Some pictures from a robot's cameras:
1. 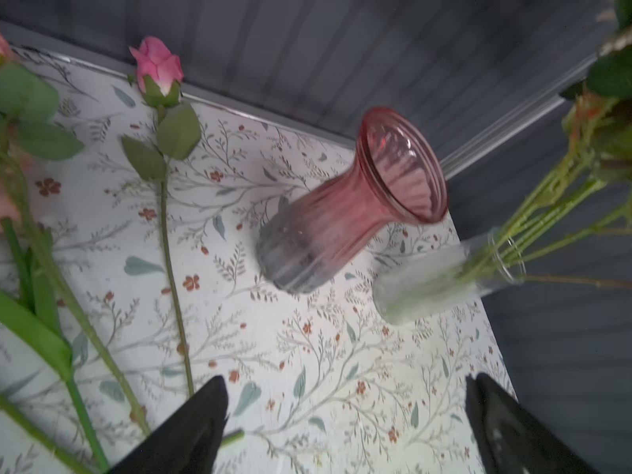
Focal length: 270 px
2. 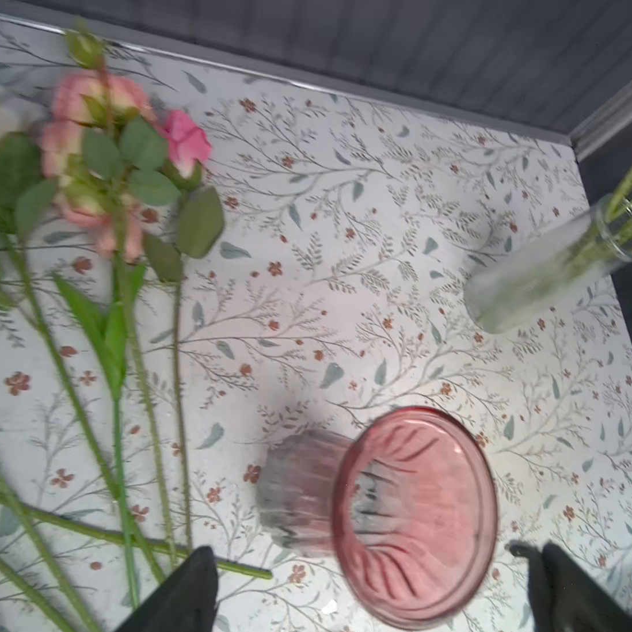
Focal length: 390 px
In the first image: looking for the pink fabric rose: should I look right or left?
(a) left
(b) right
(a)
